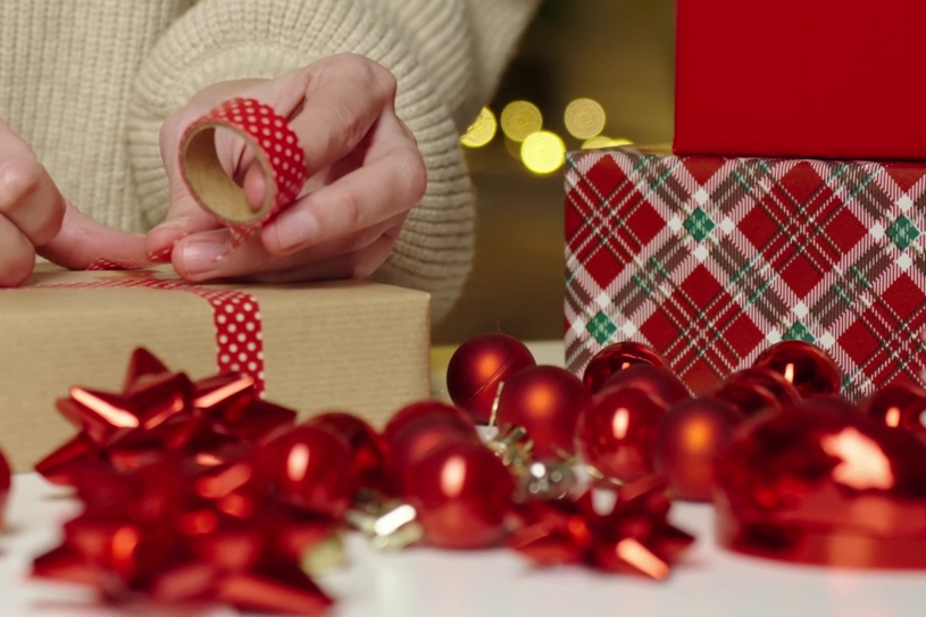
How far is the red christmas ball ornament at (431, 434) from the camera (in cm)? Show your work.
Endpoints: (388, 482), (474, 423)
Physical size ≈ 2.8 cm
Apparent size = √((474 − 388)² + (482 − 423)²) = 104 px
Focal length ≈ 3280 px
Depth = focal length × physical size / apparent size = 3280 × 2.8 / 104 = 88.3 cm
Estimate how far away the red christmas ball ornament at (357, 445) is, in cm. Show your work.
Endpoints: (319, 414), (381, 485)
Physical size ≈ 2.5 cm
Apparent size = √((381 − 319)² + (485 − 414)²) = 94 px
Depth = focal length × physical size / apparent size = 3280 × 2.5 / 94 = 87.2 cm
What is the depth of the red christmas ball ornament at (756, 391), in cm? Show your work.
Endpoints: (711, 394), (800, 398)
Physical size ≈ 2.5 cm
Apparent size = √((800 − 711)² + (398 − 394)²) = 89 px
Depth = focal length × physical size / apparent size = 3280 × 2.5 / 89 = 92.1 cm
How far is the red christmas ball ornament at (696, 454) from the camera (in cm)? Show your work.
Endpoints: (713, 397), (673, 497)
Physical size ≈ 2.9 cm
Apparent size = √((713 − 673)² + (497 − 397)²) = 108 px
Depth = focal length × physical size / apparent size = 3280 × 2.9 / 108 = 88.1 cm
